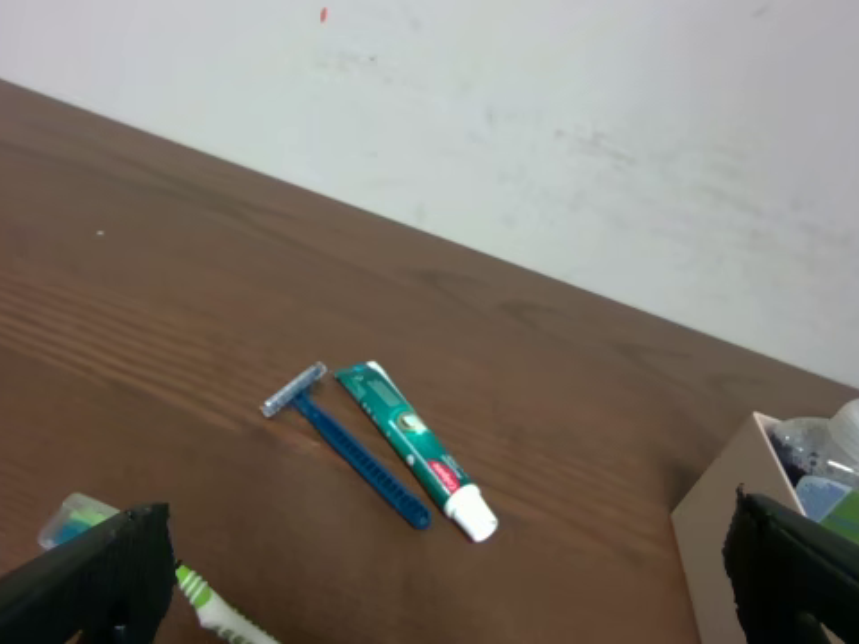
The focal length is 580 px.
Along the line the hand is pointing, how far ahead of the fingertips does the toothpaste tube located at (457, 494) lie?
Answer: 6.5 inches
How far is the toothpaste tube laterally from where the fingertips are?
Answer: 0.4 inches right
